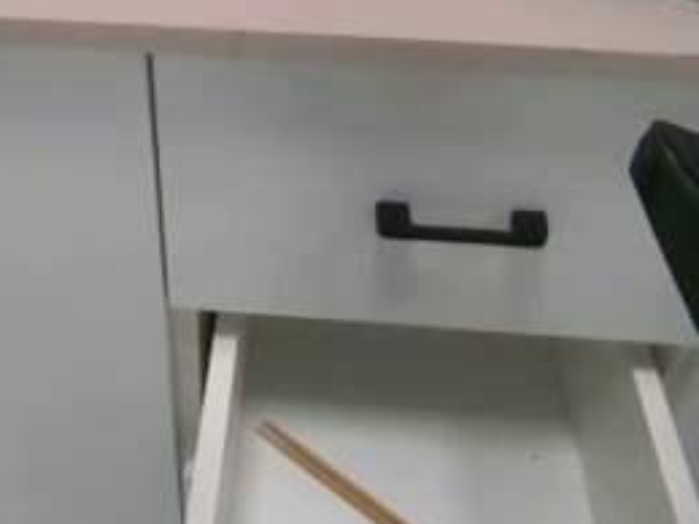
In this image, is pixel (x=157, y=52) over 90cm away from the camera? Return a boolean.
False
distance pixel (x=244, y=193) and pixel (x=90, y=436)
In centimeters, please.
30.2
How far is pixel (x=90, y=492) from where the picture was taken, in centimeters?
78.2
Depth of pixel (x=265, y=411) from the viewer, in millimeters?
760
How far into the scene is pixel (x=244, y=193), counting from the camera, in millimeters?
537
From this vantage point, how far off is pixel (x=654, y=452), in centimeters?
63.2
